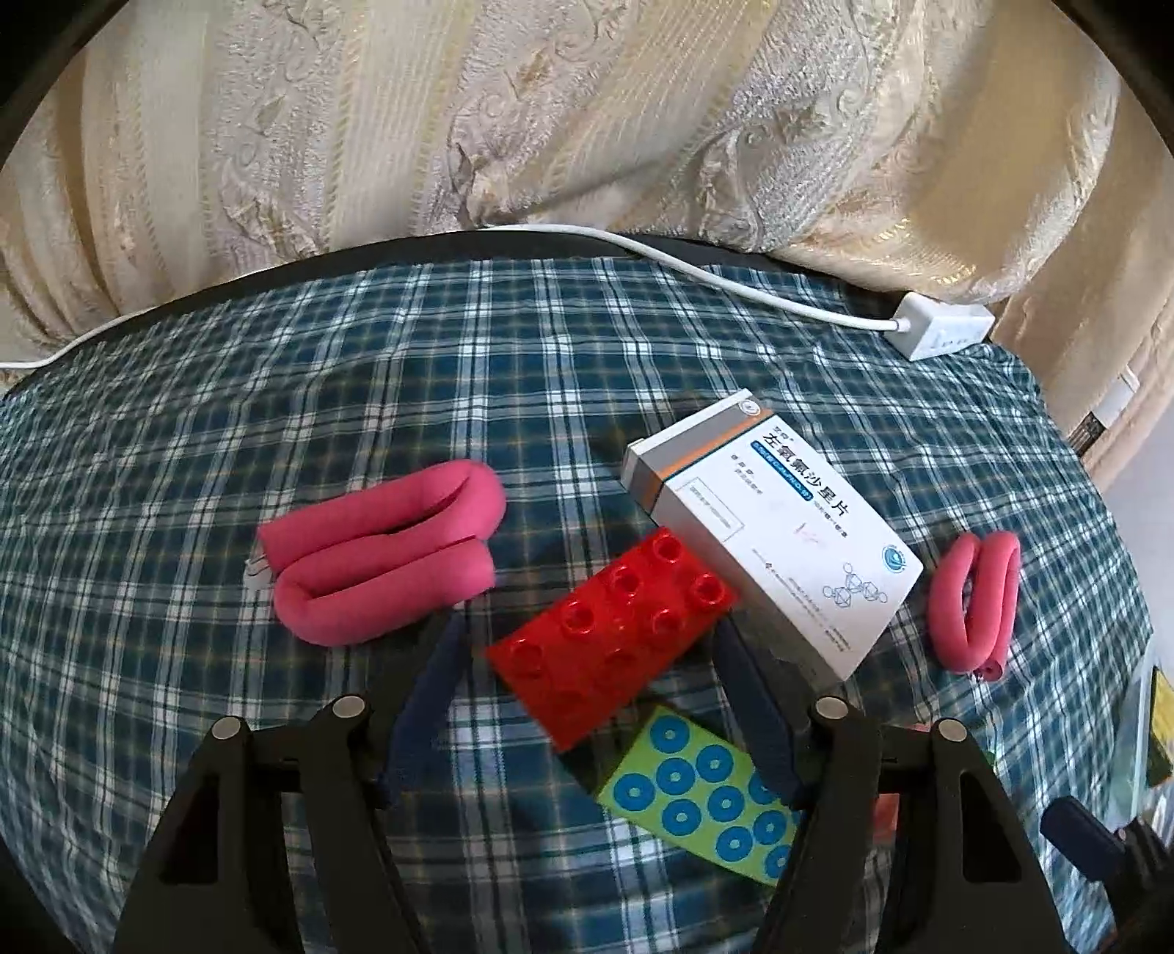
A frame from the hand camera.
Input: Hey, can you tell me if the red brick at pixel x=613, y=635 is wider than 20 millimetres?
Output: Yes.
Input: Is the white medicine box at pixel x=771, y=529 to the left or right of the folded pink foam roller in the image?
Output: right
Input: From the camera's view, to reach the red brick at pixel x=613, y=635, which way must the folded pink foam roller travel horizontally?
Output: right
